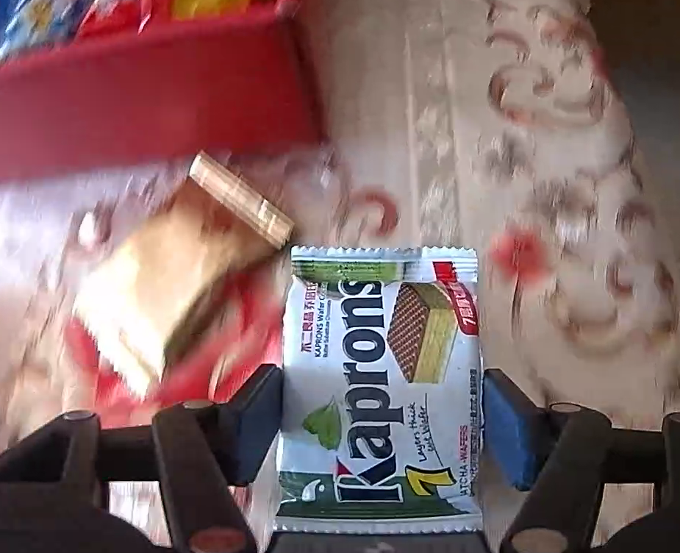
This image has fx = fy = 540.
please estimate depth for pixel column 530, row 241 About 7.0 in.
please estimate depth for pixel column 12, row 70 About 6.0 in.
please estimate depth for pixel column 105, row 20 About 7.6 in.
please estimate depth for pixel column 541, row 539 About 2.2 in.
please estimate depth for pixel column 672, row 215 About 17.4 in.
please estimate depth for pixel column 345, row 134 About 8.1 in.
